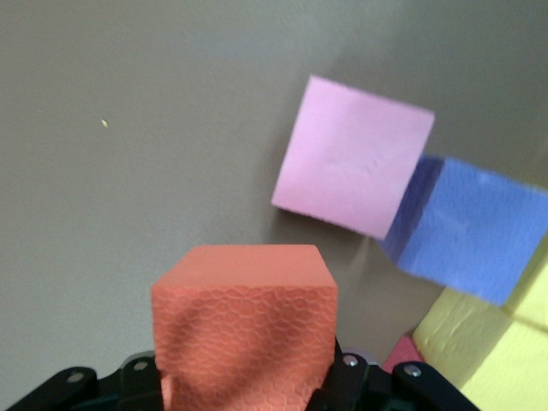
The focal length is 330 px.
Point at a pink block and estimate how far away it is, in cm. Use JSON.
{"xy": [356, 145], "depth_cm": 15.1}
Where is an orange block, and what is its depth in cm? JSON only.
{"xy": [244, 314], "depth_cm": 10.3}
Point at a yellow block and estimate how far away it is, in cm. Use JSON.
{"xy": [491, 355], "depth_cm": 16.7}
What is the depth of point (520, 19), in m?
0.188
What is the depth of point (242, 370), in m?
0.105
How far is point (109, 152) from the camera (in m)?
0.225
